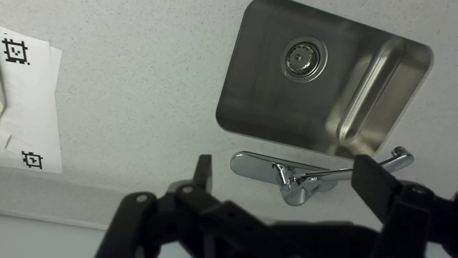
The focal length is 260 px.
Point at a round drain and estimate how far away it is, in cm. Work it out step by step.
Location: (304, 56)
Endpoints: (281, 59), (326, 59)
Apparent span = 326 - 281 = 45 px
Real span ≈ 11.9 cm
Depth = focal length × real span / apparent span = 260 × 11.9 / 45 = 68.8 cm
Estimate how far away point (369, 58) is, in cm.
66.4
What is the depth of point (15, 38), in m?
0.452
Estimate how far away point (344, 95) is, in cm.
70.4
